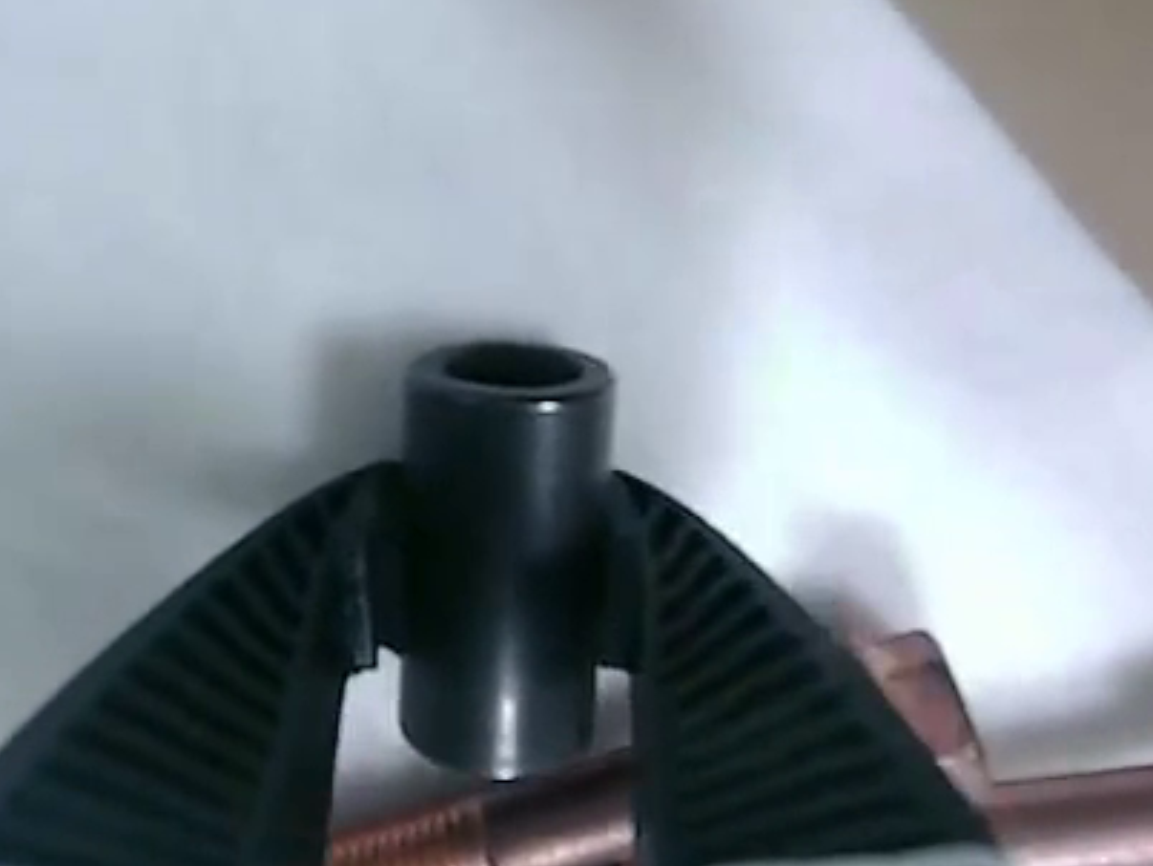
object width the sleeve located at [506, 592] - 20 mm
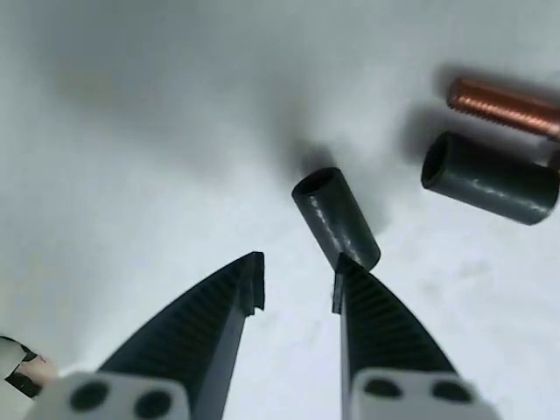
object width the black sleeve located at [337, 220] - 18 mm
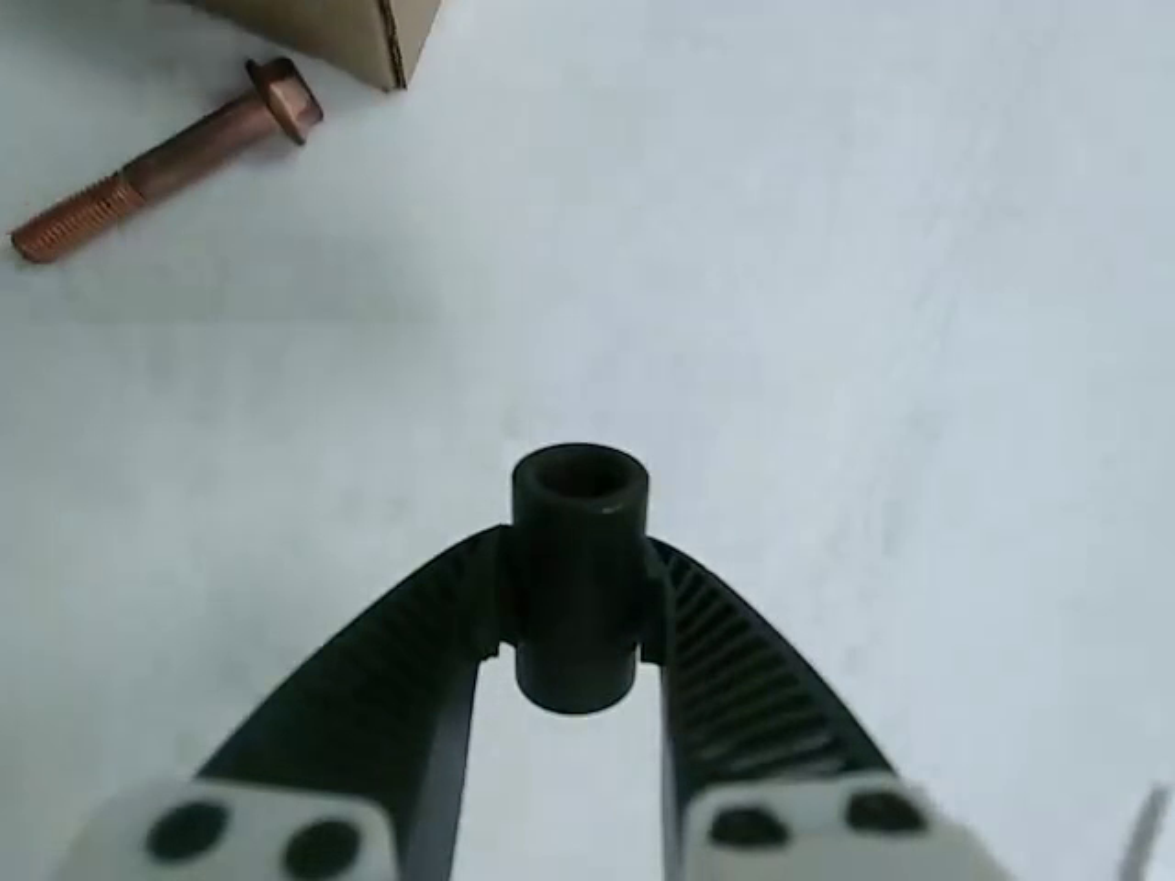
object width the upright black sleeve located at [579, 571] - 22 mm
